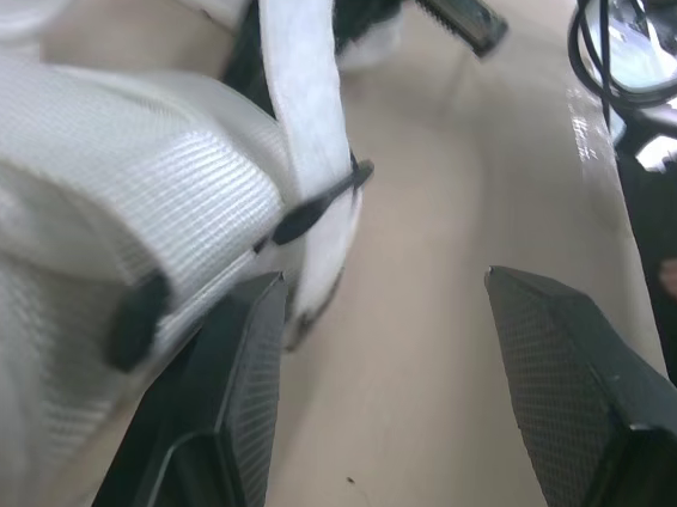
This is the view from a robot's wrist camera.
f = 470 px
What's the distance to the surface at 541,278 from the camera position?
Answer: 91 mm
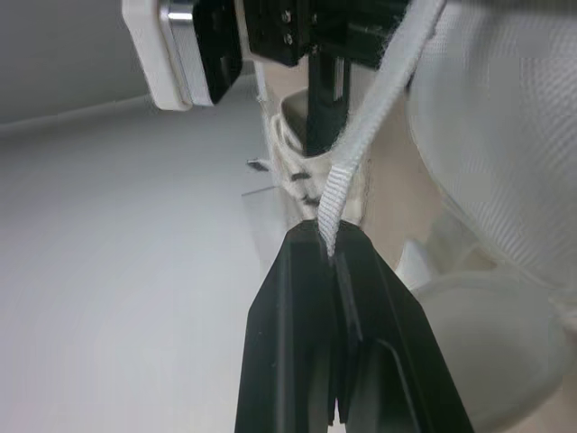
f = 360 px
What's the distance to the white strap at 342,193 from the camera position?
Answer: 78 mm
